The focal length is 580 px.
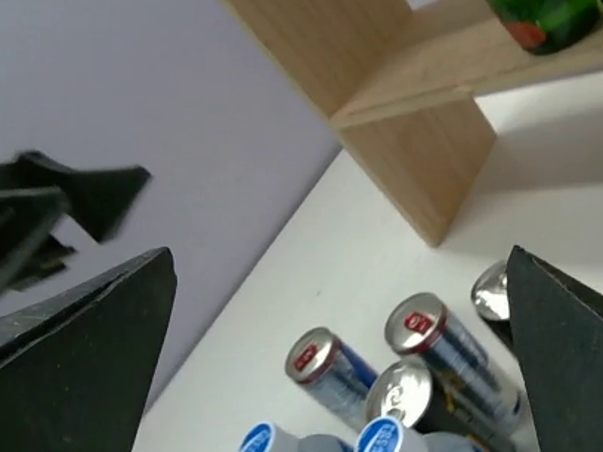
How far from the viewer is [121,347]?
121mm

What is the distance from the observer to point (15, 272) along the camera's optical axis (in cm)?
38.5

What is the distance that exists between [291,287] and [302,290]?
0.03m

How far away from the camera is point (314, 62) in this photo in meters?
0.61

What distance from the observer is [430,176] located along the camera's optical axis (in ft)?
2.30

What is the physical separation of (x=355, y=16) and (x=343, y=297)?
35.1 centimetres

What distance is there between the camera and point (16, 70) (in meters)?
0.82

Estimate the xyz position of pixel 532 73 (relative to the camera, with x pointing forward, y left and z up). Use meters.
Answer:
(0.408, -0.171, 0.113)

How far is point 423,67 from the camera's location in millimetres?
538

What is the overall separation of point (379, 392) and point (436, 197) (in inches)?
14.29

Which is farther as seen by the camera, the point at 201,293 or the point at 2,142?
the point at 201,293

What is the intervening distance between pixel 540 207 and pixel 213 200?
0.55 metres

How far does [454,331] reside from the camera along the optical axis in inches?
16.77

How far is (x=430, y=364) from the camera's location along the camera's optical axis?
42.3 centimetres

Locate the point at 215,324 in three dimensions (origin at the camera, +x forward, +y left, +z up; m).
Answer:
(0.955, 0.135, -0.155)

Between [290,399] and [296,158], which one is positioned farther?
[296,158]

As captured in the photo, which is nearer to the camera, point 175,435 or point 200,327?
point 175,435
